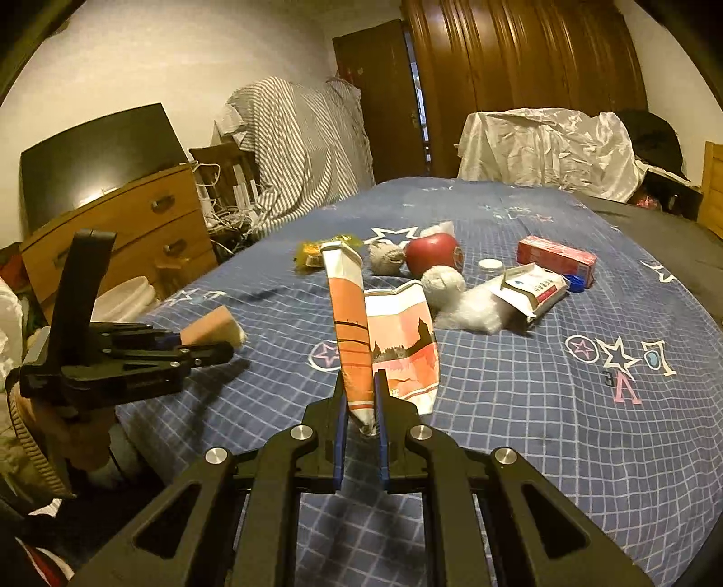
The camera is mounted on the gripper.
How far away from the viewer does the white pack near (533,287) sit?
about 24.8 cm
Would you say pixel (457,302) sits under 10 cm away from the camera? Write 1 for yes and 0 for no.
0
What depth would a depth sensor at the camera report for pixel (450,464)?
about 6.3 cm
